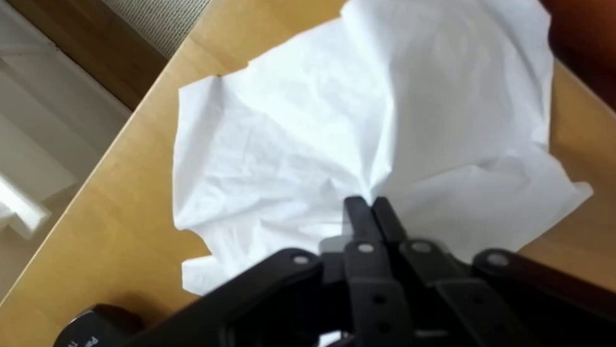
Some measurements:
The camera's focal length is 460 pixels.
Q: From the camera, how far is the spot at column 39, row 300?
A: 0.252m.
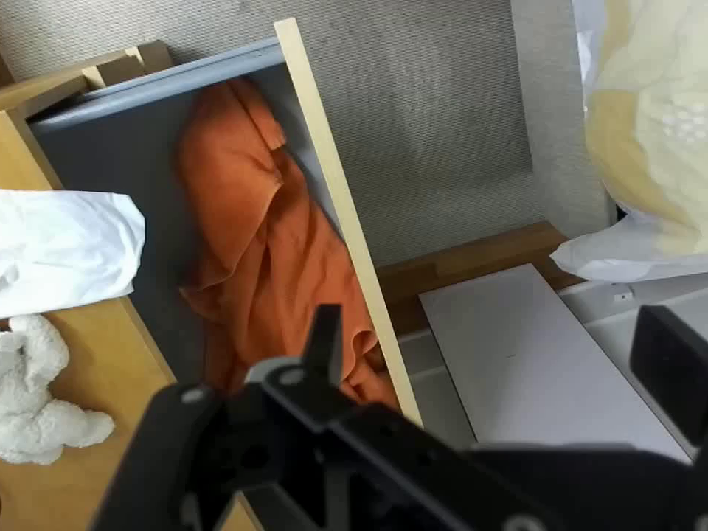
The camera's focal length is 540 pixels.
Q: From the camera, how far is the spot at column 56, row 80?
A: 0.747m.
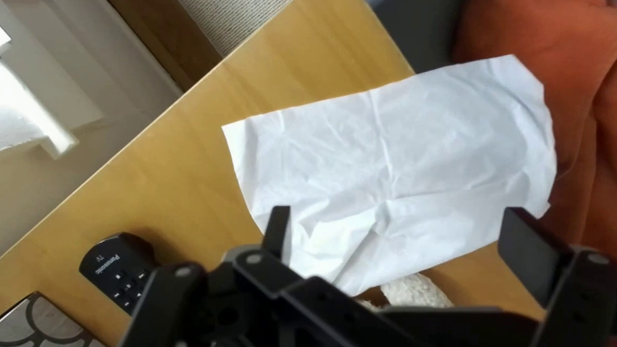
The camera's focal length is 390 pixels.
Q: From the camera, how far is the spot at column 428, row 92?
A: 0.239m.
